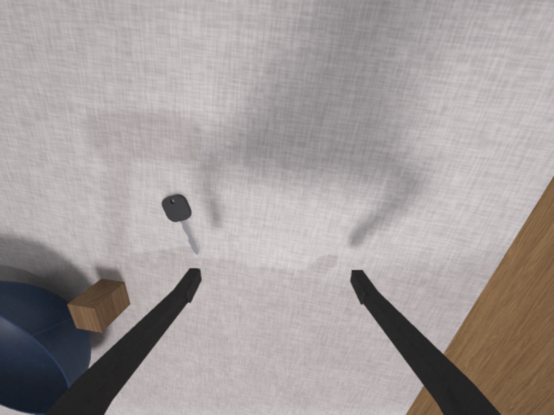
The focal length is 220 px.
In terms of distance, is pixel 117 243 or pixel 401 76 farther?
pixel 117 243

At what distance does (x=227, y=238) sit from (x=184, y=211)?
4.1 centimetres

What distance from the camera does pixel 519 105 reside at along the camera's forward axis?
12.8 centimetres

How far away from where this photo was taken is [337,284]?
189 mm

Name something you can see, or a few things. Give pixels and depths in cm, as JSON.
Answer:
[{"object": "block", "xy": [99, 305], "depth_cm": 19.8}, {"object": "bowl", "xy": [26, 360], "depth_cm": 26.5}, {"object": "key", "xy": [181, 215], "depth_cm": 18.3}]

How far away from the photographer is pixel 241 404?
0.890 feet

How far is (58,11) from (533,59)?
28.5cm

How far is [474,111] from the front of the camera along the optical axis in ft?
0.43

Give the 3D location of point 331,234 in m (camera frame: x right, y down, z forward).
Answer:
(0.043, 0.021, 0.174)

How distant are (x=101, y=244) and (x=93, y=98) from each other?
12.9 centimetres

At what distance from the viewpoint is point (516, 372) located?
4.293 feet

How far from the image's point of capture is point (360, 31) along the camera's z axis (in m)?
0.13

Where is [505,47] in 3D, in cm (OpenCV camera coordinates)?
(12.3, -8.6, 12.0)

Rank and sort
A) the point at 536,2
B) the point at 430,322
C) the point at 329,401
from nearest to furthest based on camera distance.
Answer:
the point at 536,2 → the point at 430,322 → the point at 329,401

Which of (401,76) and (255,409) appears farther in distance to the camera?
(255,409)

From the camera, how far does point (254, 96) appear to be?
14.6 cm

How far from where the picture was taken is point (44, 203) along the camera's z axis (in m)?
0.20

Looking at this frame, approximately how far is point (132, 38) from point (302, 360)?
0.30m
